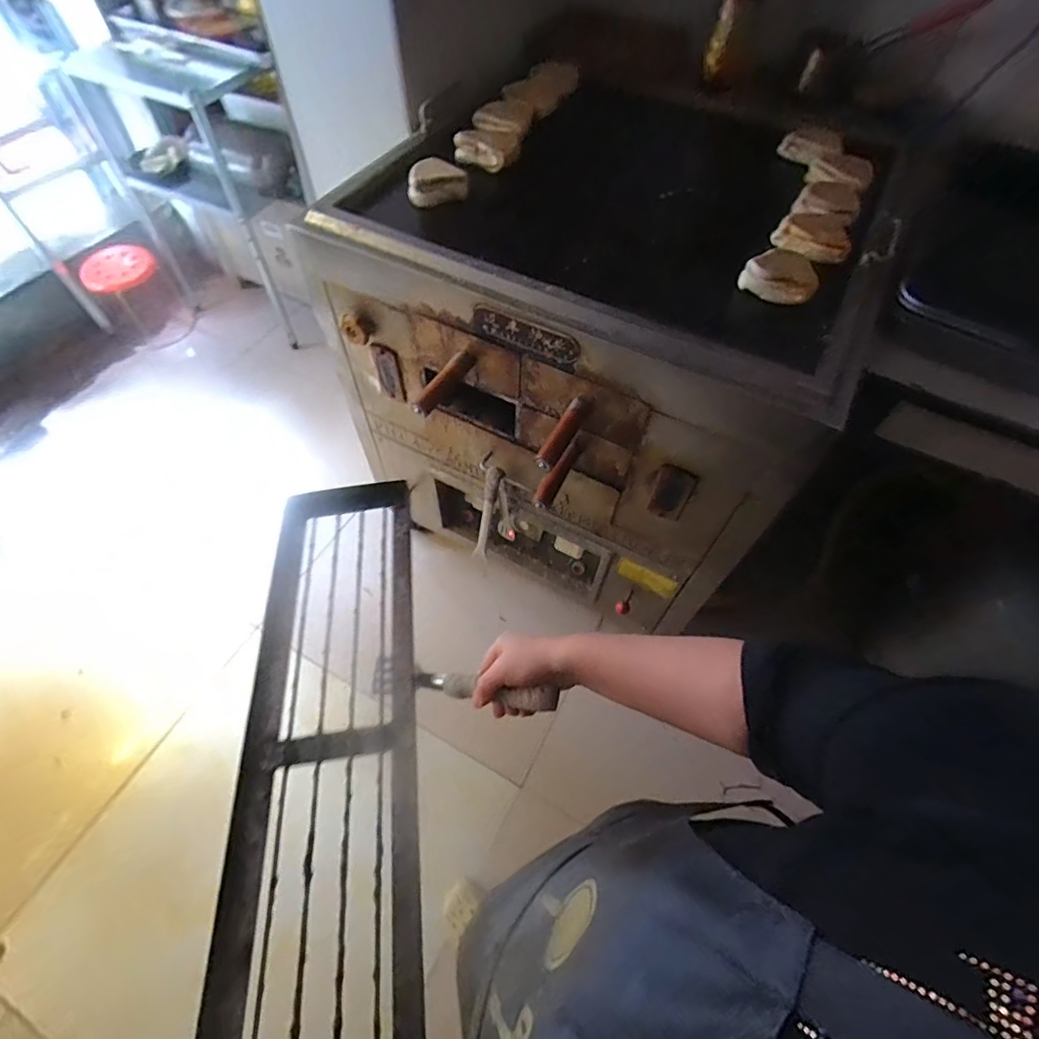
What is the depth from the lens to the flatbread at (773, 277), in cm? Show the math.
Edge pixels: (737, 281), (819, 281)
Real size across the line of sight ≈ 11.8 cm
Size in pixels = 819 - 737 = 82 px
Focal length ≈ 540 px
Distance = focal length × real size / size in pixels = 540 × 11.8 / 82 = 77.7 cm
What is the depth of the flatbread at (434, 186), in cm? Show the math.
Edge pixels: (407, 183), (469, 183)
Real size across the line of sight ≈ 10.0 cm
Size in pixels = 469 - 407 = 62 px
Distance = focal length × real size / size in pixels = 540 × 10.0 / 62 = 87.1 cm
